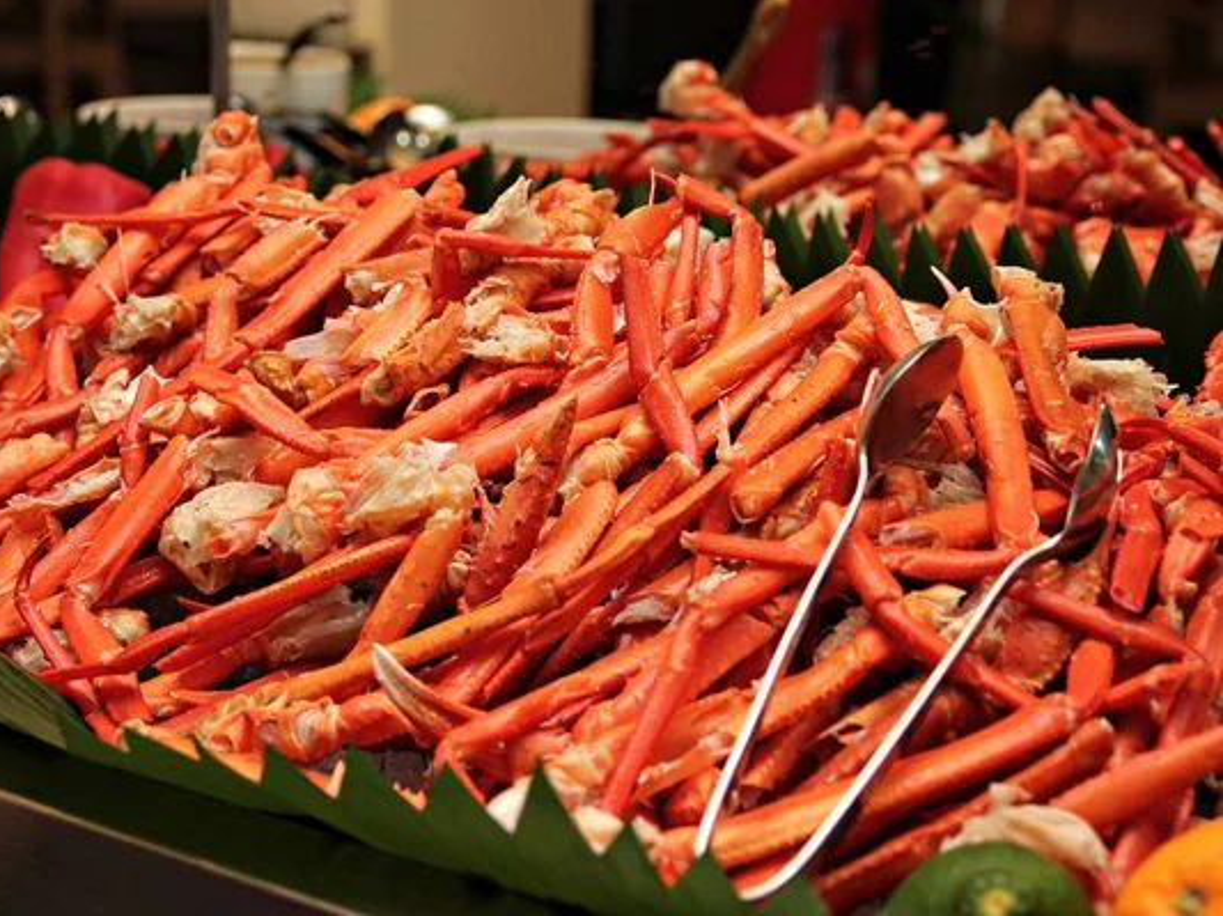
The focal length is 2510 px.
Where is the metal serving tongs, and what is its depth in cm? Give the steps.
Position in the image: (873, 451)
Edges: (694, 845), (941, 336)
Apparent span = √((941 − 694)² + (845 − 336)²) = 566 px
Actual span ≈ 23.2 cm
Distance = focal length × actual span ÷ apparent span = 2510 × 23.2 ÷ 566 = 102.9 cm
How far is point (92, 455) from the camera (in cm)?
120.7
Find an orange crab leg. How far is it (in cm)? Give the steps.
Position in the image: (886, 788)
Edges: (666, 857), (1075, 719)
Apparent span = √((1075 − 666)² + (857 − 719)²) = 432 px
Actual span ≈ 16.0 cm
Distance = focal length × actual span ÷ apparent span = 2510 × 16.0 ÷ 432 = 93.0 cm
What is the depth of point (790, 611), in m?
1.000
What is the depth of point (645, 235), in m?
1.226
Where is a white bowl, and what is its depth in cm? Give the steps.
Position in the image: (544, 136)
Edges: (457, 136), (648, 134)
Apparent span = √((648 − 457)² + (136 − 134)²) = 191 px
Actual span ≈ 16.6 cm
Distance = focal length × actual span ÷ apparent span = 2510 × 16.6 ÷ 191 = 218.1 cm
